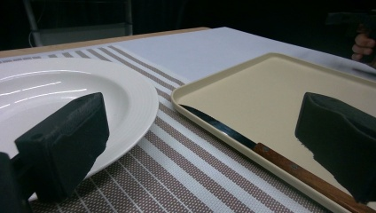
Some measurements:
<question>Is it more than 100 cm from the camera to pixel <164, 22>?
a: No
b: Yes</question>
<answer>b</answer>
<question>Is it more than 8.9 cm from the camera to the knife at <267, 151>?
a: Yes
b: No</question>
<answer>a</answer>
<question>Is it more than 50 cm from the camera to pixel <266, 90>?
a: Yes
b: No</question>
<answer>b</answer>
